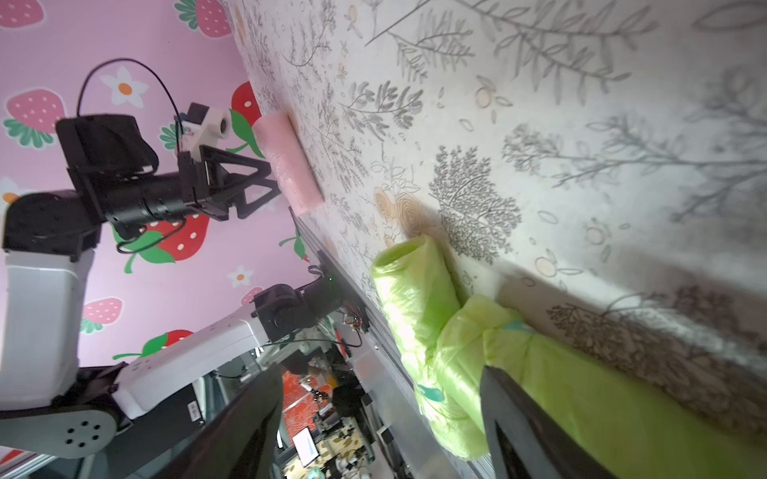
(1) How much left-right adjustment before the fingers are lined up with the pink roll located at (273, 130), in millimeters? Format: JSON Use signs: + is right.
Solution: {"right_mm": -145}
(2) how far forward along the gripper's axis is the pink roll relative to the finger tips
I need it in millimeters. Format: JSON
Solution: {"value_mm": 318}
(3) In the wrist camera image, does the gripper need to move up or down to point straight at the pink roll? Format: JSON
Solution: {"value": "up"}
